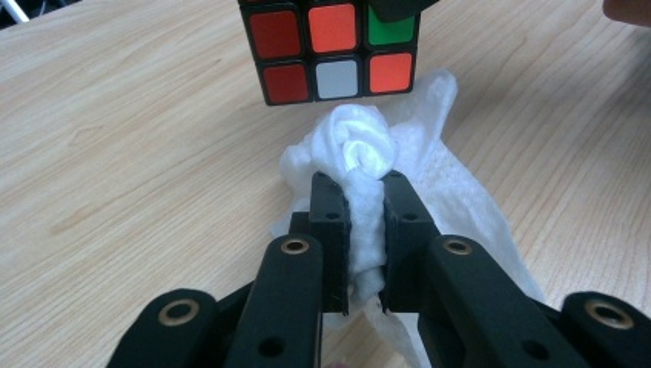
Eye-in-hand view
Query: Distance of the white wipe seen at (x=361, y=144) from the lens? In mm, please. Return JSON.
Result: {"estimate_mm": 100}
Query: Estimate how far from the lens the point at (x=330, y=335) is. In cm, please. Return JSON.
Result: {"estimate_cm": 13}
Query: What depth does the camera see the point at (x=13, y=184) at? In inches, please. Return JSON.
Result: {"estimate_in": 7}
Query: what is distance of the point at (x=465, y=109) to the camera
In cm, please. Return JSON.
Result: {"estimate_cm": 20}
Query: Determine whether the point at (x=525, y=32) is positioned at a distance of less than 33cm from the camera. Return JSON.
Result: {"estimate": true}
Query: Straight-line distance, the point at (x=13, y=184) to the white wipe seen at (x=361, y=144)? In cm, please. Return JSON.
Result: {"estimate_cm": 20}
